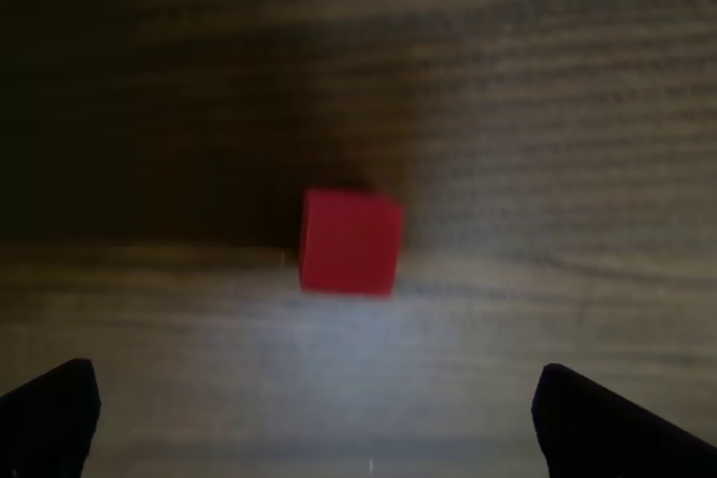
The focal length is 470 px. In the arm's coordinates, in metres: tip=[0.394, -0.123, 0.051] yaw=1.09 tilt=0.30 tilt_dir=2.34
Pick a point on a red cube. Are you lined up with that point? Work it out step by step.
Red cube: at (350, 241)
Where the gripper would land: (297, 291)
Error right in the image ≈ 0.013 m
Error up in the image ≈ 0.024 m
Image right, in the arm's axes = (cos(yaw), sin(yaw)) = (cos(1.09), sin(1.09)) = (0.462, 0.887)
Image up, in the arm's axes = (-sin(yaw), cos(yaw)) = (-0.887, 0.462)
Move = error right × image right + error up × image up = 0.013 × (0.462, 0.887) + 0.024 × (-0.887, 0.462) = (-0.015, 0.023) m
New position = tip + move = (0.394, -0.123) + (-0.015, 0.023) = (0.379, -0.100) m
Length of the move = √((-0.015)² + 0.023²) = 0.027 m
Lined up (within 0.02 m)? 0.027 ≥ 0.02, so no
